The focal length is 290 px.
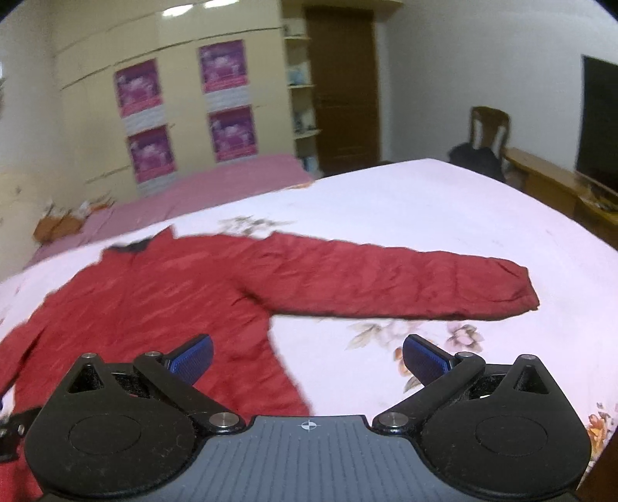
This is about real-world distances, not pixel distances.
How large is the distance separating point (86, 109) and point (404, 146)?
10.543 ft

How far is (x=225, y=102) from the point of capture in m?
2.006

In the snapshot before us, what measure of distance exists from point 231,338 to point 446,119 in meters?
2.763

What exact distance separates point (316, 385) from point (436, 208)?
0.400 m

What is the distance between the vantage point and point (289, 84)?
87.34 inches

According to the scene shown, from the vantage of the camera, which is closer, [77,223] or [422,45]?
[77,223]

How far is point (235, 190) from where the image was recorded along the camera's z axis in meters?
1.495

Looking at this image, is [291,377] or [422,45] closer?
[291,377]

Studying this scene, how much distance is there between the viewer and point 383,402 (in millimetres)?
218

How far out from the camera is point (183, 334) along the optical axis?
0.864 feet

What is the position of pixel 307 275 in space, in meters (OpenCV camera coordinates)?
(-0.004, 0.008, 0.322)

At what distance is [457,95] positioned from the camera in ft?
6.426

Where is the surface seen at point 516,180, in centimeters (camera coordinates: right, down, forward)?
(131.0, -56.3, 144.7)

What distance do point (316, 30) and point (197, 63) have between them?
1.285m

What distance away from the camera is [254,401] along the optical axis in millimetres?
208

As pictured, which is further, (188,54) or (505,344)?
(188,54)

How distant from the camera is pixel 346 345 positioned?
0.902 ft
